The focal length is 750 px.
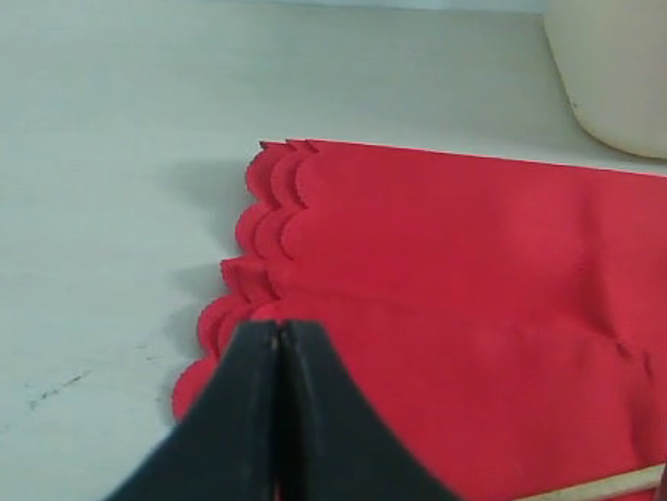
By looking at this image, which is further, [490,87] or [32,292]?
[490,87]

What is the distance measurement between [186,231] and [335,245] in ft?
0.307

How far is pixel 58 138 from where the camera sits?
528 mm

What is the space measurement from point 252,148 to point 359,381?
218 millimetres

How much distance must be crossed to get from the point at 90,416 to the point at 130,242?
4.84 inches

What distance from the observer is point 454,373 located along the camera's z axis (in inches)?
14.76

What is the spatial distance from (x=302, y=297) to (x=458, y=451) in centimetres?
11.2

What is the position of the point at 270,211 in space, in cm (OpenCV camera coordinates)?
(-3.8, -2.3, 45.3)

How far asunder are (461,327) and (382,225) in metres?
0.080

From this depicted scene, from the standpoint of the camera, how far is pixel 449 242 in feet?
1.427

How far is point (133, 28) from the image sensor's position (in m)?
0.668

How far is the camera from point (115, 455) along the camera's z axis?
34.0 cm

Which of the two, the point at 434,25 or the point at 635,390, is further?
the point at 434,25

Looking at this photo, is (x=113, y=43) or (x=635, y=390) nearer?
(x=635, y=390)

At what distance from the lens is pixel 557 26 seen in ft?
2.032

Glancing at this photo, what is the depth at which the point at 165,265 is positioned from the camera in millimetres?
433

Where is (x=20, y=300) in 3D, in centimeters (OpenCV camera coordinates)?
(-17.2, 2.7, 40.7)

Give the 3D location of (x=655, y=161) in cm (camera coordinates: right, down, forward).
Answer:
(21.7, -6.2, 52.8)

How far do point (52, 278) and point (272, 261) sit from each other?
0.411ft

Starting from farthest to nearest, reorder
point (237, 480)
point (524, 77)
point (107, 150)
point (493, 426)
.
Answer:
point (524, 77), point (107, 150), point (493, 426), point (237, 480)

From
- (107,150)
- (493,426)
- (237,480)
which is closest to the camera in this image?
(237,480)

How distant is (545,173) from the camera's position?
1.548 feet

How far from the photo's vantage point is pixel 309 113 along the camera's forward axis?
0.563 meters
